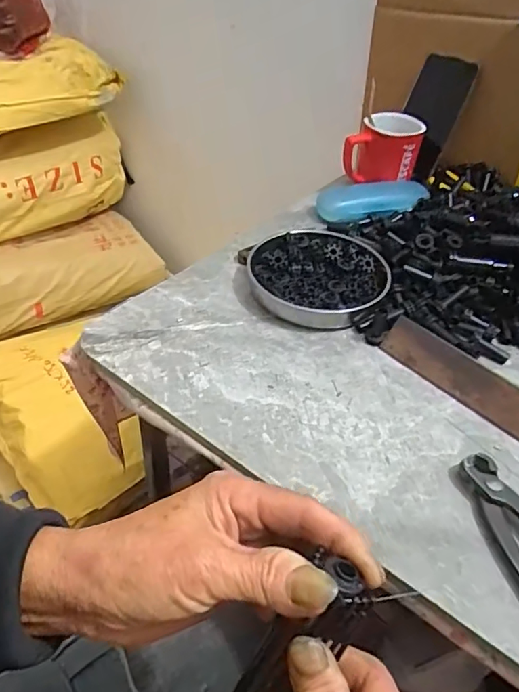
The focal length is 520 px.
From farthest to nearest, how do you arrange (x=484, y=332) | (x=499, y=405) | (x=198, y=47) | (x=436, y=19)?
(x=198, y=47) → (x=436, y=19) → (x=484, y=332) → (x=499, y=405)

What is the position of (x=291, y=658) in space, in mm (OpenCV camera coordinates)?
(14, 139, 229)

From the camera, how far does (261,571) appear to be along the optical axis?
0.22 metres

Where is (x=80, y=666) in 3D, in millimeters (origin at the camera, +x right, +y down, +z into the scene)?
(-146, 261, 422)

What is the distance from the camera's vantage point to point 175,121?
140.2cm

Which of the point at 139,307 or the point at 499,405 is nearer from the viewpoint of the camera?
the point at 499,405

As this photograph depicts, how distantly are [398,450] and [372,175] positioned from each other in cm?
43.6

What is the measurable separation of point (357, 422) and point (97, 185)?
1043mm

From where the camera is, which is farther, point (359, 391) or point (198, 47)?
point (198, 47)

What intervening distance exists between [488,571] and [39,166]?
1125 mm

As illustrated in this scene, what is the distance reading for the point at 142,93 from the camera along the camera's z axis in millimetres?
1348

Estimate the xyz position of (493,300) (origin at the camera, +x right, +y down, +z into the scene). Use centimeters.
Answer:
(23.5, -4.5, 51.9)

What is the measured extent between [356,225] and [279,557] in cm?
48.6

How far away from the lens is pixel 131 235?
1.33 metres

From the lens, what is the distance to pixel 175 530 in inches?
8.94

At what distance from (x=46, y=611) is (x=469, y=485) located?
28.6 cm

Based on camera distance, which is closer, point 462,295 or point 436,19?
point 462,295

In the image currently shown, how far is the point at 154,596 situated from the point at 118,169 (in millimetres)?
1248

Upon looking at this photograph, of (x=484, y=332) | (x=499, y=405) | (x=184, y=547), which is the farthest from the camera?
(x=484, y=332)

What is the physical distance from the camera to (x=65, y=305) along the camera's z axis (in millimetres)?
1172

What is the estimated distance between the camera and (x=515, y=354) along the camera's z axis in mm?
492

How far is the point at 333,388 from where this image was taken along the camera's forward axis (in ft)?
1.45

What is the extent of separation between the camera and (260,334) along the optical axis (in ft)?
1.59
